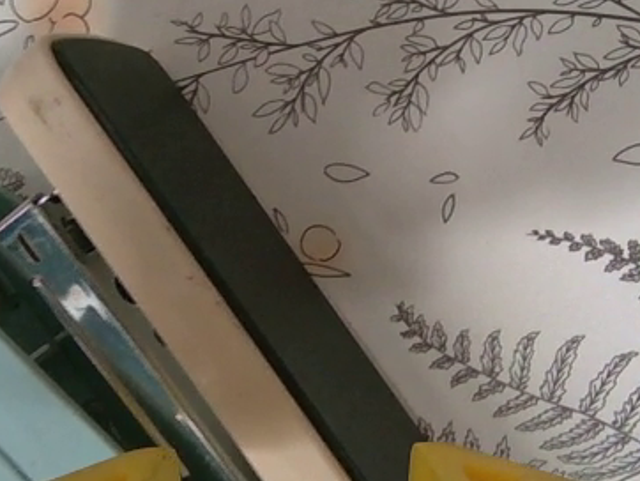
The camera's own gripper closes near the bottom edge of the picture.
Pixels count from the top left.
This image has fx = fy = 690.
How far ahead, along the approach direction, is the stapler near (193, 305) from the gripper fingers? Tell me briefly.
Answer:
0.4 in from the fingertips.
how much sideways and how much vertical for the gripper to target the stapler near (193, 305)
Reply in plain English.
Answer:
0.5 in to the left and 0.8 in up, then it's aligned.
